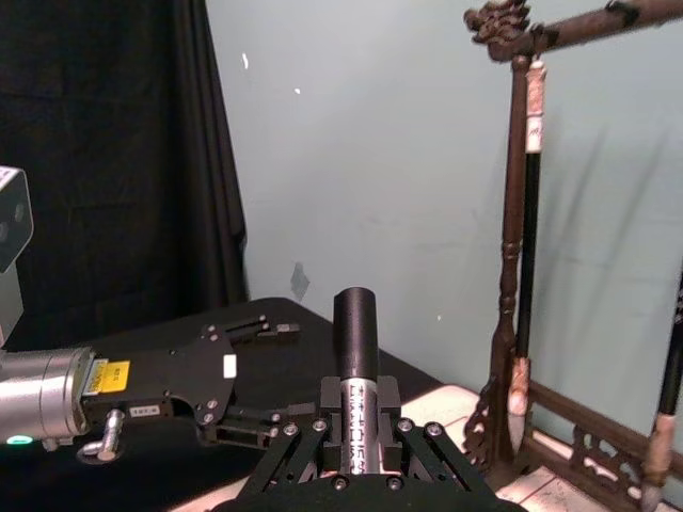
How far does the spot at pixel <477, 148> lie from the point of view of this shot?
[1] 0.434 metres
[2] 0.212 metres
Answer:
1
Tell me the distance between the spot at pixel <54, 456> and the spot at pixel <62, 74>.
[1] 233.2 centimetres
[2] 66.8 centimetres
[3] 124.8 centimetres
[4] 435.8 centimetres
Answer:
2
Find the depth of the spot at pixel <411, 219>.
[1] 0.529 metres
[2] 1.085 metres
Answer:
1
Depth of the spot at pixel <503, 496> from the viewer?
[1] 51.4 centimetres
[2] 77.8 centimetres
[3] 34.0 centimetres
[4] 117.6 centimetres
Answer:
3
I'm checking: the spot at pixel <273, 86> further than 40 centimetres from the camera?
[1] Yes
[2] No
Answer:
1
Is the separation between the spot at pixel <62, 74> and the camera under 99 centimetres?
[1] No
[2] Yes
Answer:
2
